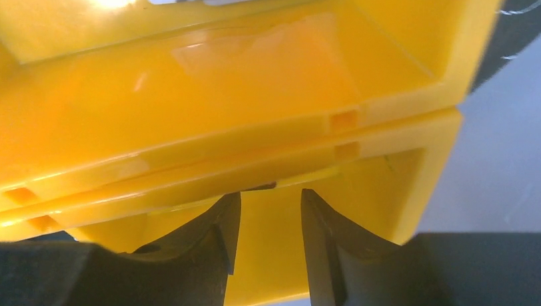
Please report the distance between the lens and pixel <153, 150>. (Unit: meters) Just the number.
0.08
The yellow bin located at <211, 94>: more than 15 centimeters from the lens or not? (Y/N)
N
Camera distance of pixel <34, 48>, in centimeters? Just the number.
12
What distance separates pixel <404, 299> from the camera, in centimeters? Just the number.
4
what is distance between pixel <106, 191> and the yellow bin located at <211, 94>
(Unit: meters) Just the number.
0.04
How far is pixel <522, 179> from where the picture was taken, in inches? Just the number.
8
